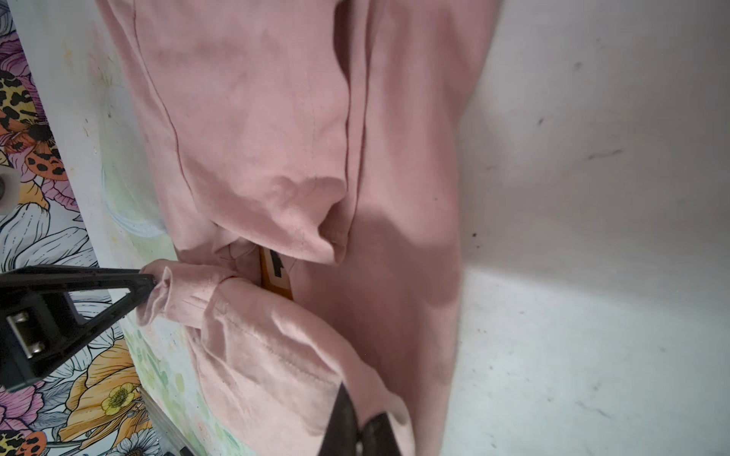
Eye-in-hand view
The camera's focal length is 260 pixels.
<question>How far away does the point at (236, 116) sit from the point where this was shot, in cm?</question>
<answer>about 13 cm</answer>
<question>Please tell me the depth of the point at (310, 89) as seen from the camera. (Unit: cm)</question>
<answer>about 10 cm</answer>
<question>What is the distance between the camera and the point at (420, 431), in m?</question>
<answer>about 0.13 m</answer>
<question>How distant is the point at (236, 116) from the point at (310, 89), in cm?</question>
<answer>about 5 cm</answer>
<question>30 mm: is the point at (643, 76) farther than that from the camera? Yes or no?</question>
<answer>yes</answer>
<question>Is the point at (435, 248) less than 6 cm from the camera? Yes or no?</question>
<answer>no</answer>
